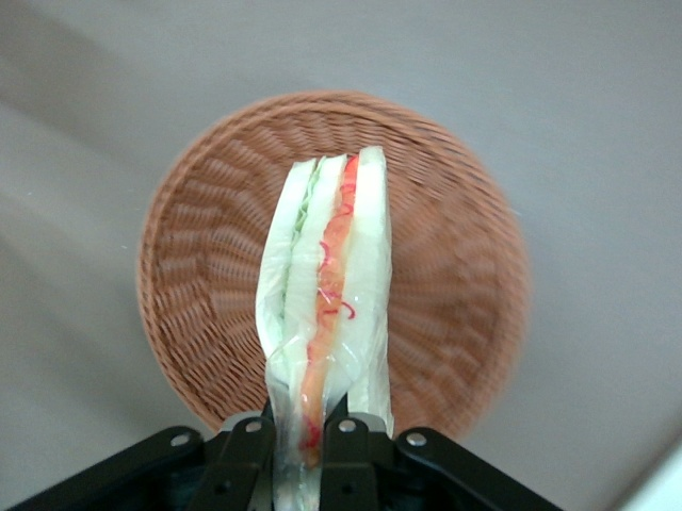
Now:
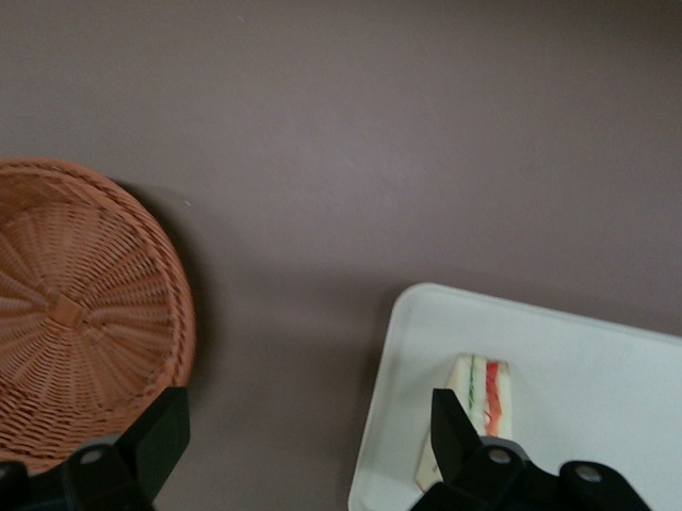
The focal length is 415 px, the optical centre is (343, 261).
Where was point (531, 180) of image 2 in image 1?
out of view
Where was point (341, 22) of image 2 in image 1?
out of view
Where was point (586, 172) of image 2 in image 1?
out of view
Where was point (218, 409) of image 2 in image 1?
hidden
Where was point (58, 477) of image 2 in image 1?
on the gripper
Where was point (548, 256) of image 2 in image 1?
out of view
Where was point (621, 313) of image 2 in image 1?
out of view
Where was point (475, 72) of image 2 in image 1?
out of view
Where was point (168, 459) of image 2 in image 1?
on the gripper
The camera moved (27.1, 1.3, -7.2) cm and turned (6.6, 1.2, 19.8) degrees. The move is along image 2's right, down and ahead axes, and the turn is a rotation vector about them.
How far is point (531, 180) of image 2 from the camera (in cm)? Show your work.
Same point in image 1: out of view, so can't triangulate
Depth ≈ 38.1 cm
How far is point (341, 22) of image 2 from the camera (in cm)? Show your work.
Same point in image 1: out of view, so can't triangulate
Depth ≈ 38.1 cm
